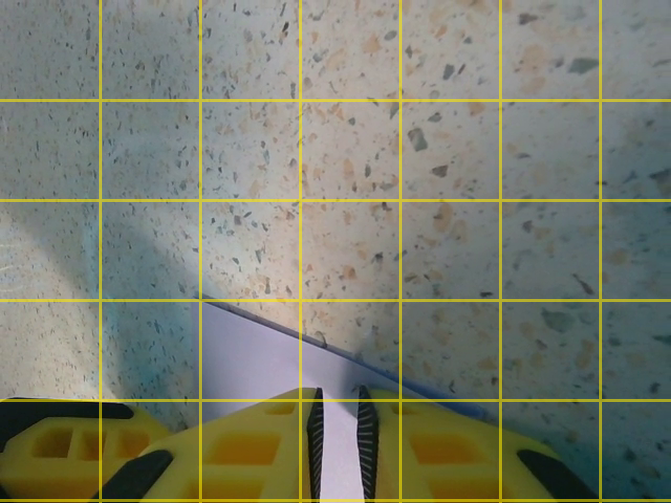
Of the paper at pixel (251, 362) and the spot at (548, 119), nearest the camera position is the spot at (548, 119).
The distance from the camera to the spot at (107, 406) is 144 mm.
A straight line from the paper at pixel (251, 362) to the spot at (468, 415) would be 65 mm long.
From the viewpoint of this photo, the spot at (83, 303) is 202 mm away.
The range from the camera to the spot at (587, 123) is 60 mm.
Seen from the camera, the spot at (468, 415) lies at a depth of 79 mm.
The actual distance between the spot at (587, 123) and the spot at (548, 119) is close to 5 mm.
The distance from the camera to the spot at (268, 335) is 114 mm.
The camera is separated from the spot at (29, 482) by 117 mm.
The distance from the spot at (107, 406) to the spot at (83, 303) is 79 mm.
